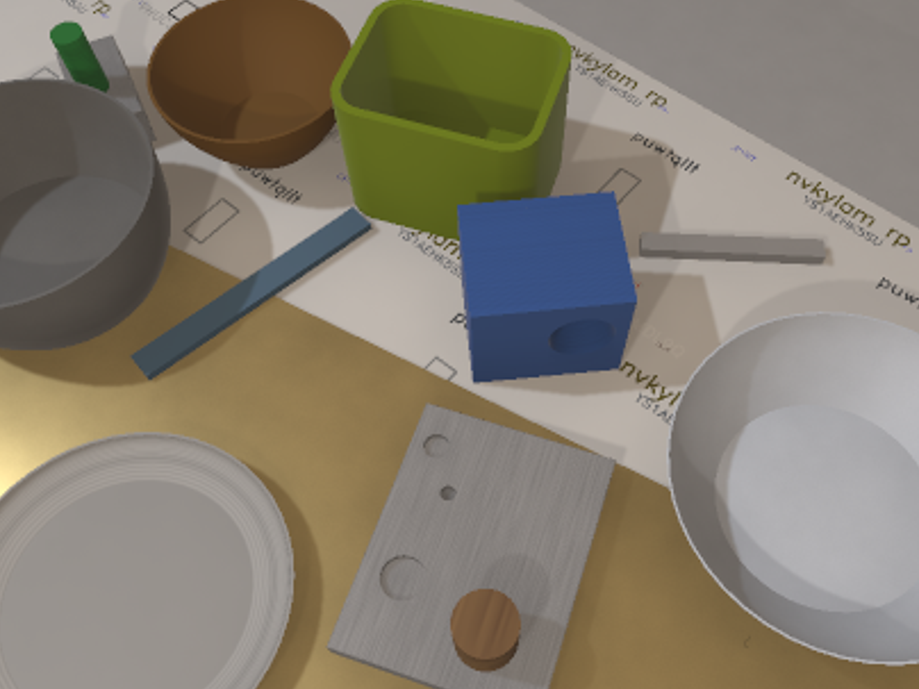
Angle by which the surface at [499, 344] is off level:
90 deg
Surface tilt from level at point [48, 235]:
0 deg
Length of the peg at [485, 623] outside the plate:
28 millimetres
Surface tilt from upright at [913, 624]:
40 deg
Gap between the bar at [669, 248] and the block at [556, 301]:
23 millimetres
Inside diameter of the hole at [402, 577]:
20 millimetres
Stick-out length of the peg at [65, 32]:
37 millimetres
